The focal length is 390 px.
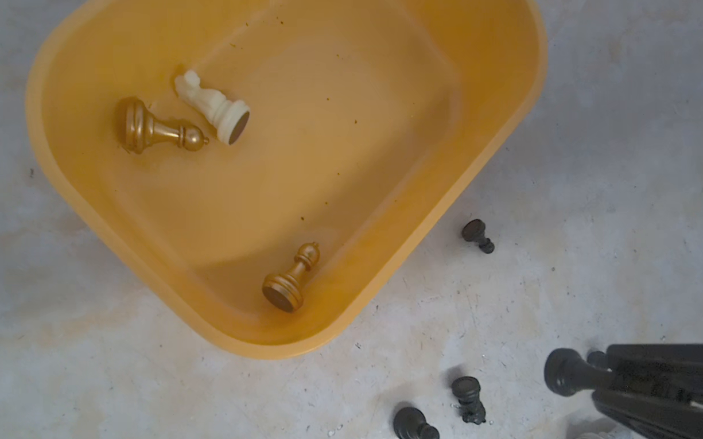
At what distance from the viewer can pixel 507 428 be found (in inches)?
10.21

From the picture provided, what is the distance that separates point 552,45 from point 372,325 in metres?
0.249

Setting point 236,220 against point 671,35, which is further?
point 671,35

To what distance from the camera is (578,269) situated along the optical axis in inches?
11.99

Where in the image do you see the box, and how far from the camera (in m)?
[103, 18], 0.160 m

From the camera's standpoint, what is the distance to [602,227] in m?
0.321

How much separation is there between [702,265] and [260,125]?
0.370 meters

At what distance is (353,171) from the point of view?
25.2cm

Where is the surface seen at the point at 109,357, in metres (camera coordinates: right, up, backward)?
(-0.128, -0.068, -0.183)

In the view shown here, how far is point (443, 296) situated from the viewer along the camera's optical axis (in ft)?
0.857

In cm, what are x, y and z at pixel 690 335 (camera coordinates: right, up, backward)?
(26.7, -8.9, -33.3)

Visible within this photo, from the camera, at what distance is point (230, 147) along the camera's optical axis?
0.745 feet

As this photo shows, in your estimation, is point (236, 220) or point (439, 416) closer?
point (236, 220)

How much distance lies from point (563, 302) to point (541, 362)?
45 mm

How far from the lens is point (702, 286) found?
347 millimetres

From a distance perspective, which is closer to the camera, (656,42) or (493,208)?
(493,208)

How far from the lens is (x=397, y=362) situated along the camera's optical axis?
0.789ft

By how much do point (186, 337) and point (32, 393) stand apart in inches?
3.08
